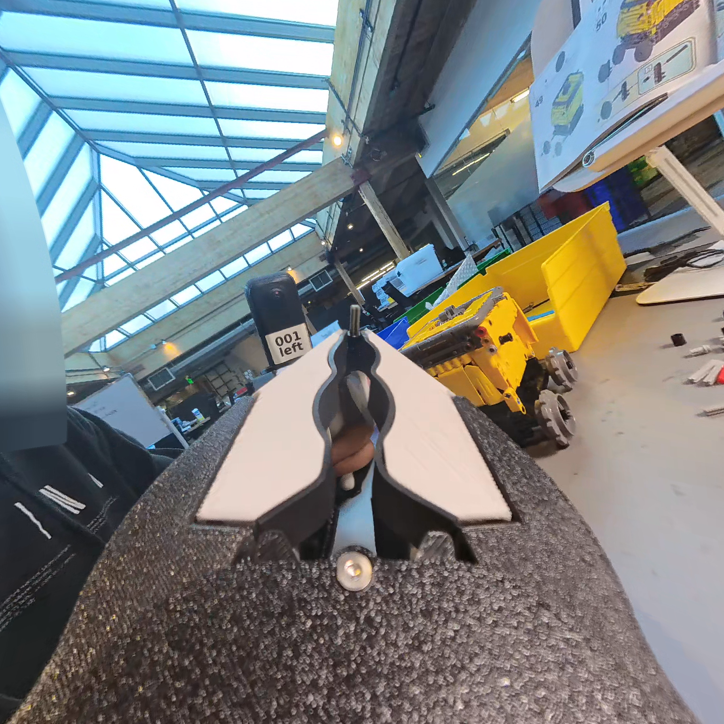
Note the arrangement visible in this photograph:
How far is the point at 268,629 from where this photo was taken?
0.04m

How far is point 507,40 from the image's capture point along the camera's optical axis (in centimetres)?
368.2

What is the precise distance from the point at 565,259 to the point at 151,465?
525 mm

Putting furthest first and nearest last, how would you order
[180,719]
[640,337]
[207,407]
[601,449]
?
[207,407], [640,337], [601,449], [180,719]

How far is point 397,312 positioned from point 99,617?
4.78 m

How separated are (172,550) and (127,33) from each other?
5.80 metres

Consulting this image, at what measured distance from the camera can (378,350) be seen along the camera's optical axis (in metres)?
0.12

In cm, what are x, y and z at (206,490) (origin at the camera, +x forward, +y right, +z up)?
(6.7, -3.3, -2.8)

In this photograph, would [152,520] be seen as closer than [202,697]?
No

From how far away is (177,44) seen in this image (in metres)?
3.85

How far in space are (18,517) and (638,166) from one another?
18.217ft

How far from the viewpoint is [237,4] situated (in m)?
3.64

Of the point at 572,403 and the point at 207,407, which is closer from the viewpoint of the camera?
the point at 572,403

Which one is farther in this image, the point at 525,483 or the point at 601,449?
the point at 601,449

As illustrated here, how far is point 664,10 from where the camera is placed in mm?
254

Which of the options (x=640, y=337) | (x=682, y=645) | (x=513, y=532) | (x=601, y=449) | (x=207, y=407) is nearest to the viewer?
(x=513, y=532)

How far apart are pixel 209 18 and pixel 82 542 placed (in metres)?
5.57

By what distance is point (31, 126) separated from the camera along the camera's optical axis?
157.57 inches

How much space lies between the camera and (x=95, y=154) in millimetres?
4790

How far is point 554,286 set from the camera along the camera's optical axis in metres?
0.33

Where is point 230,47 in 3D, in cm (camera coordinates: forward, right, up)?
(399.5, -163.9, 391.2)

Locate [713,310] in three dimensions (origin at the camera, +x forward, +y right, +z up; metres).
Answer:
(0.272, 0.295, 0.042)

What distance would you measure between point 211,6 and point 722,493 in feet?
18.51
